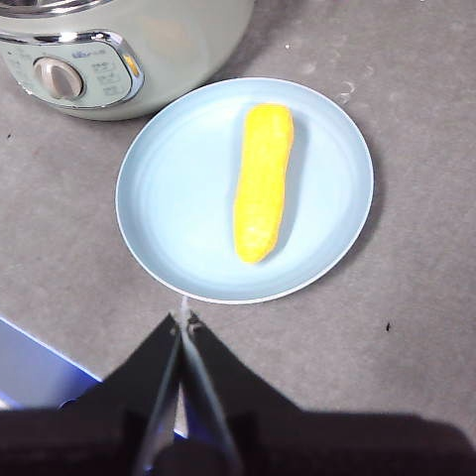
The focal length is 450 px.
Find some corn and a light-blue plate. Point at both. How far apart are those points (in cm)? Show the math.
Corn: at (268, 134), depth ≈ 34.1 cm
Light-blue plate: at (178, 178), depth ≈ 38.6 cm
Offset across the image ≈ 7.5 cm
Depth offset = 38.6 - 34.1 = 4.5 cm
Distance = √(offset across the image² + depth offset²) = √(7.5² + 4.5²) = 8.7 cm
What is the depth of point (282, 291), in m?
0.311
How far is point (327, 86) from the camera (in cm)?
39.5
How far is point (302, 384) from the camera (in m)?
0.304
